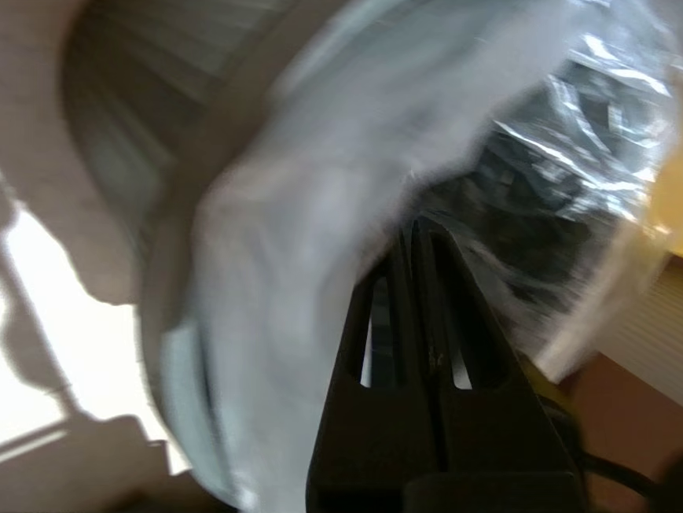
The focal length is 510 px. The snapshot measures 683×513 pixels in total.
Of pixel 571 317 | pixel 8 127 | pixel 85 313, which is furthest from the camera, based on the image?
pixel 85 313

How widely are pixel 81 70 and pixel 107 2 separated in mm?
44

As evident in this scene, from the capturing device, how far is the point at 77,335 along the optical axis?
1.436 ft

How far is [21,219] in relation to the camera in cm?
37.3

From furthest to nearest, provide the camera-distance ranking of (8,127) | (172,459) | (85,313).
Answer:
(172,459) > (85,313) > (8,127)

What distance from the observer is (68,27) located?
33.8 centimetres

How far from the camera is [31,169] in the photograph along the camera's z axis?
1.188ft

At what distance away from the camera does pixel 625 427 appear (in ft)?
3.27

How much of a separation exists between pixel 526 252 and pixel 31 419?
43.2 cm

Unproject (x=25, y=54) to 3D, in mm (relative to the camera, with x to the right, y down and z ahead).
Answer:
(-203, -129, 331)

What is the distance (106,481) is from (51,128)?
0.37 m

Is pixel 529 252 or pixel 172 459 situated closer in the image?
pixel 529 252

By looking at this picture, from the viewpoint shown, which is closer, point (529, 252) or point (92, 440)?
point (529, 252)

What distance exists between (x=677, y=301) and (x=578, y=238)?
493 millimetres

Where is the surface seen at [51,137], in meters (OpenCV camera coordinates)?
(-0.203, -0.083, 0.359)

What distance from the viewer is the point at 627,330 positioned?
2.230 ft

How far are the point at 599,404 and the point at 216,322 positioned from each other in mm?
1098

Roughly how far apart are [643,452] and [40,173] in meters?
1.10

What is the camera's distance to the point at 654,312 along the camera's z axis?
65.3 cm

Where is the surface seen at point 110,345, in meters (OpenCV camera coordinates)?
(-0.208, 0.079, 0.461)

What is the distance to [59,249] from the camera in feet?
1.31

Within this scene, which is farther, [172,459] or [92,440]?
[172,459]

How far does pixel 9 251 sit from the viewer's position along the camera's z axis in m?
0.38
